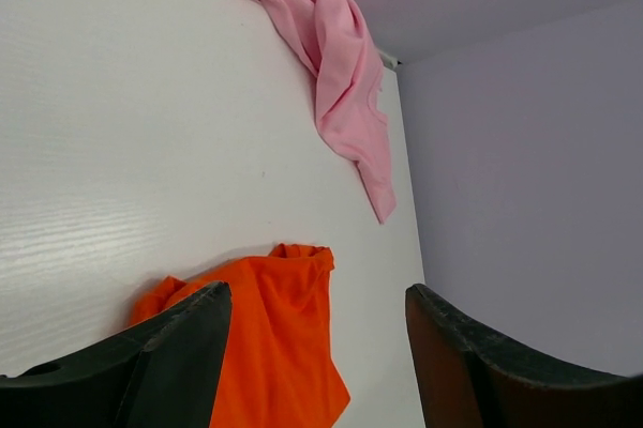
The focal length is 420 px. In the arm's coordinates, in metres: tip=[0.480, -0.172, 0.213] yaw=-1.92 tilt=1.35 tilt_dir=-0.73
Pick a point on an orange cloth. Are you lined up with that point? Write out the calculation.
Orange cloth: at (283, 394)
Spot straight below the gripper: (44, 309)
Error right in the picture ≈ 0.201 m
Error up in the picture ≈ -0.065 m
Picture right, in the arm's axes = (cos(yaw), sin(yaw)) = (cos(-1.92), sin(-1.92)) = (-0.342, -0.940)
Picture up, in the arm's axes = (-sin(yaw), cos(yaw)) = (0.940, -0.342)
Move = error right × picture right + error up × picture up = 0.201 × (-0.342, -0.940) + (-0.065) × (0.940, -0.342) = (-0.130, -0.167) m
New position = tip + move = (0.480, -0.172) + (-0.130, -0.167) = (0.350, -0.339) m
Distance to move = √((-0.130)² + (-0.167)²) = 0.212 m
Lined up (within 0.02 m)? 0.212 ≥ 0.02, so no
